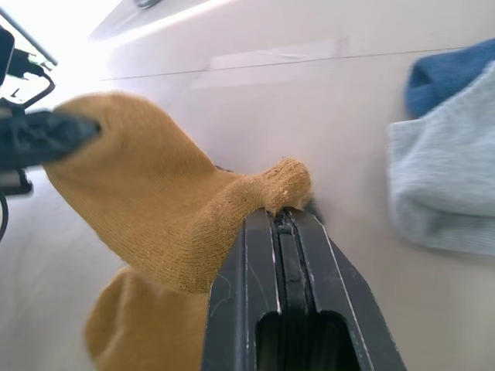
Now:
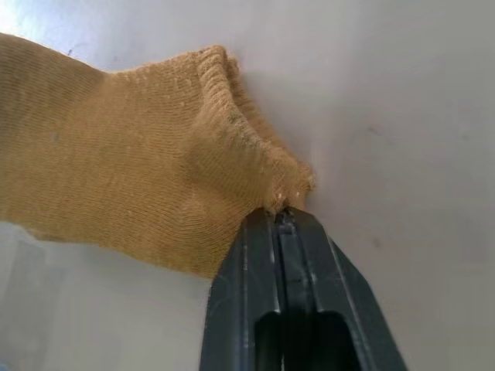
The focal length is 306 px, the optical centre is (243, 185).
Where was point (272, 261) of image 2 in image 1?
on the gripper
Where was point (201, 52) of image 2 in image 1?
hidden
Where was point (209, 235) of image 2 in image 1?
moved
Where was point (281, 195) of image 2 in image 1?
moved
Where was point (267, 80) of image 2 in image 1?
hidden
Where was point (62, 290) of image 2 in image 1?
out of view
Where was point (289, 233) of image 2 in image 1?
on the gripper
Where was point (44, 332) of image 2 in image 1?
out of view
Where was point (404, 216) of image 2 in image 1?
out of view
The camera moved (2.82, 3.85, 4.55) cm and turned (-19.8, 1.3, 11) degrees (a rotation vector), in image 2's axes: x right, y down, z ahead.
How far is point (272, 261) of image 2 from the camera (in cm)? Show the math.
Match in image 1: it moves with the camera, so can't triangulate
Depth by eye ≈ 6.6 cm
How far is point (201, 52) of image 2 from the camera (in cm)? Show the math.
Match in image 1: hidden, so can't triangulate
Depth by eye ≈ 11.6 cm
